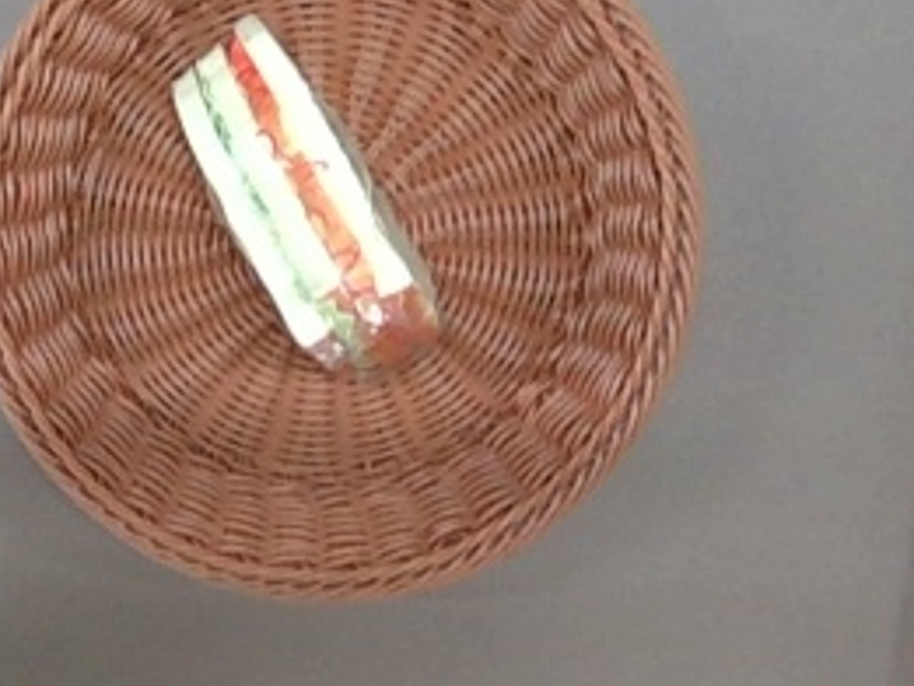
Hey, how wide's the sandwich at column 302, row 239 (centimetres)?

~5.2 cm

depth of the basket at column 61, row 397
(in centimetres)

~57.1 cm

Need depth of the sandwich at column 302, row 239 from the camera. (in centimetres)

~48.1 cm

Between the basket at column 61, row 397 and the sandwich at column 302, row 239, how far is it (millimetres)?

~144 mm

